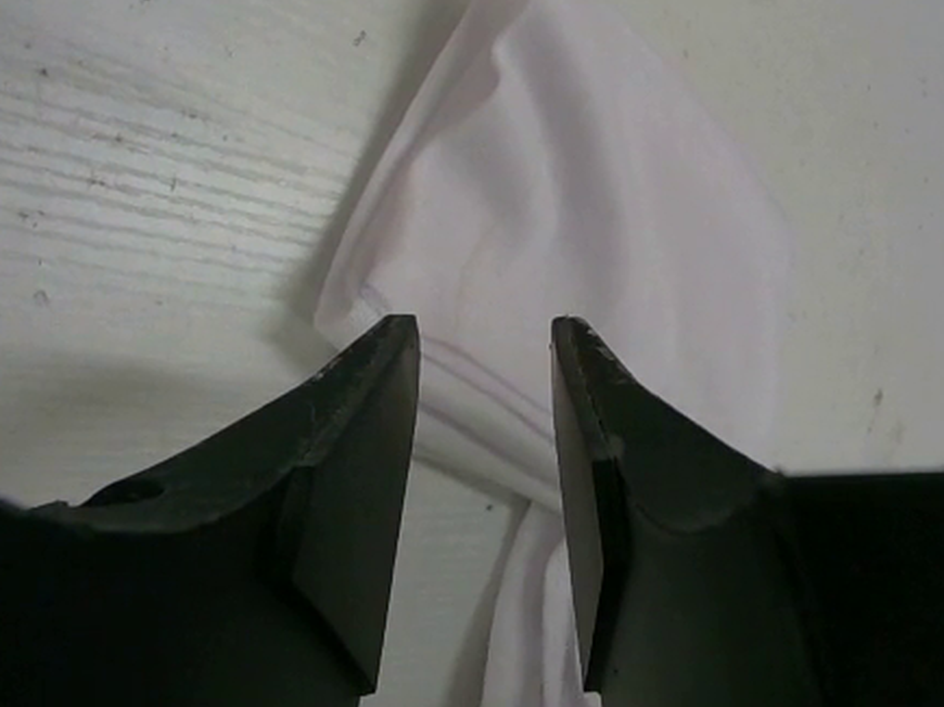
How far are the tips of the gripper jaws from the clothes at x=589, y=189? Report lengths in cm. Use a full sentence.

The Euclidean distance from the gripper fingertips to the clothes at x=589, y=189 is 10.4cm.

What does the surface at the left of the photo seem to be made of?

It seems to be made of pale wood, or something with a wood-grain finish.

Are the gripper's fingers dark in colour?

Yes, they are.

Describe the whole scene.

A pale pink piece of fabric, possibly a garment, lies loosely folded on a whitish surface with grain lines and small dark specks. Two dark gripper fingers reach in from the bottom of the view, partly covering the fabric.

